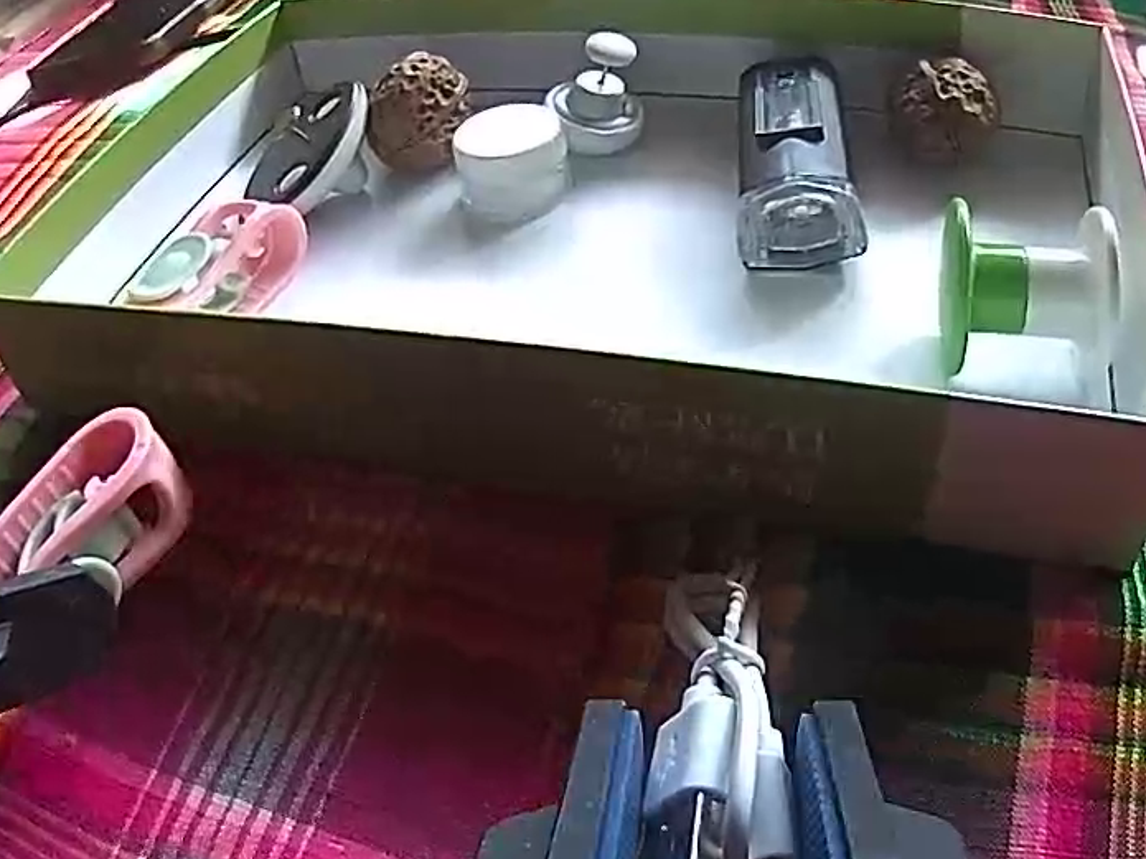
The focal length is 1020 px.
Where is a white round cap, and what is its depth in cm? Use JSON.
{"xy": [508, 150], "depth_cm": 22.2}
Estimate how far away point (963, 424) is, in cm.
14.3
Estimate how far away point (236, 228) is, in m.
0.21
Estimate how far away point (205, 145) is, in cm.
24.8
